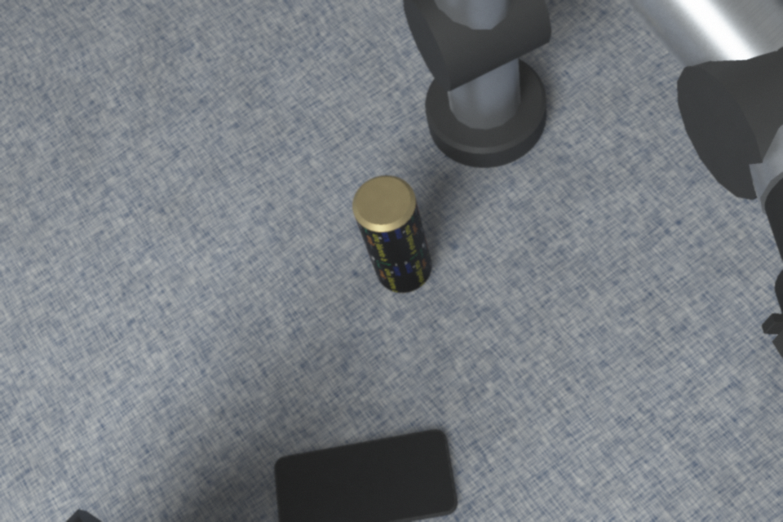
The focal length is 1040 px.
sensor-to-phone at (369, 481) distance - 884 millimeters.
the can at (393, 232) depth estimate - 851 millimeters.
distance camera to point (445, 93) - 1010 millimeters.
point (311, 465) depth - 898 millimeters.
